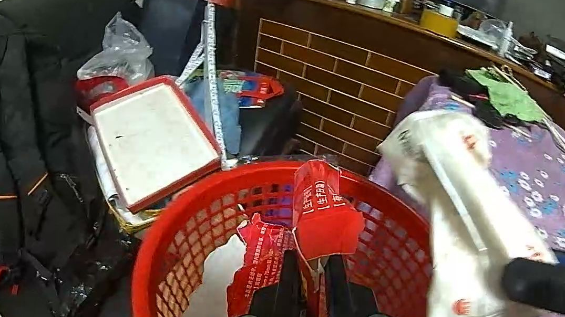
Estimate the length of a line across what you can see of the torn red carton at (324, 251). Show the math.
Real size ≈ 2.1 cm
Opposite edges: (297, 251), (355, 251)
Apparent size = 355 - 297 = 58 px
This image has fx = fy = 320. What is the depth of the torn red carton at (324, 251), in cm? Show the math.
Depth = focal length * real size / apparent size = 320 * 2.1 / 58 = 11.6 cm
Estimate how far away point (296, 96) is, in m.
1.00
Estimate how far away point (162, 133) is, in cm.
62.0
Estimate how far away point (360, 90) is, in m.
0.94
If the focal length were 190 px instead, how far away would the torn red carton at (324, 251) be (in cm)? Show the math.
Depth = focal length * real size / apparent size = 190 * 2.1 / 58 = 6.9 cm
